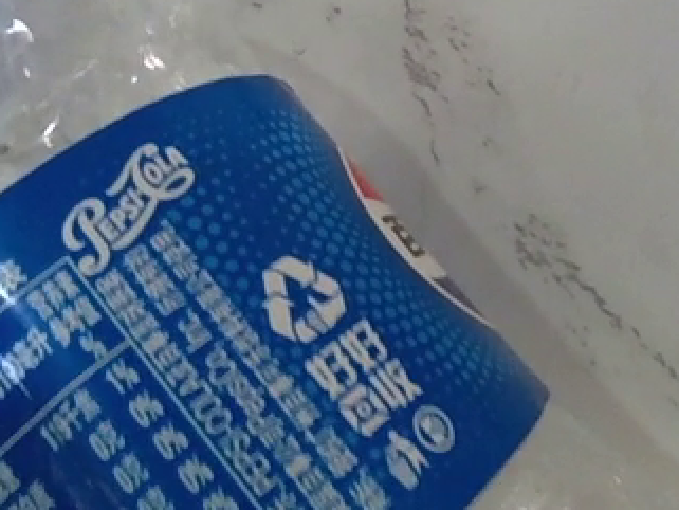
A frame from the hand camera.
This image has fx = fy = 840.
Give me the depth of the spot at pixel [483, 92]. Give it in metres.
Approx. 0.118 metres
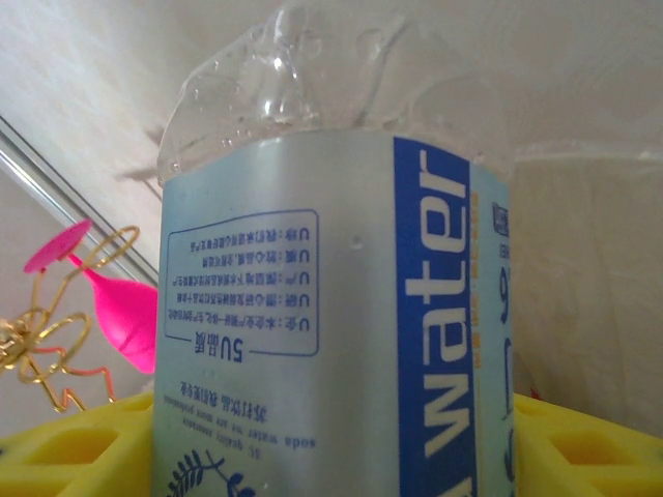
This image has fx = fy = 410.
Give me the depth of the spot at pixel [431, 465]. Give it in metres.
Approx. 0.053 metres
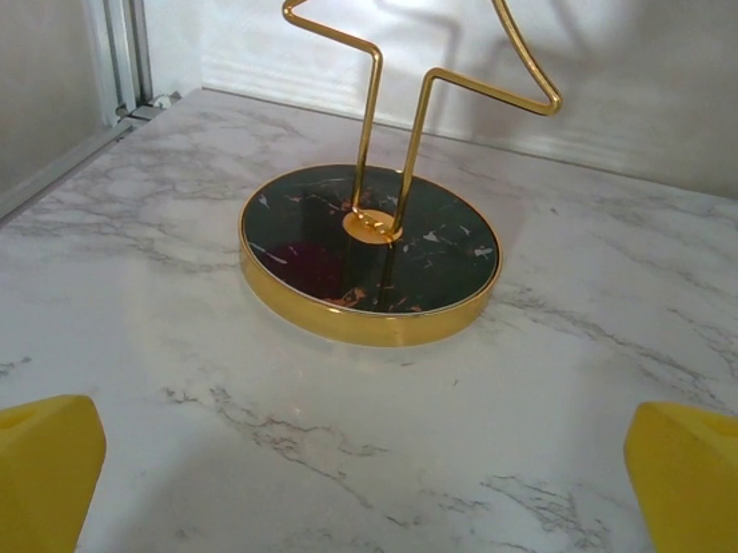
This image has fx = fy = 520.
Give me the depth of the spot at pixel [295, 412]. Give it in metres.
Approx. 0.228 metres
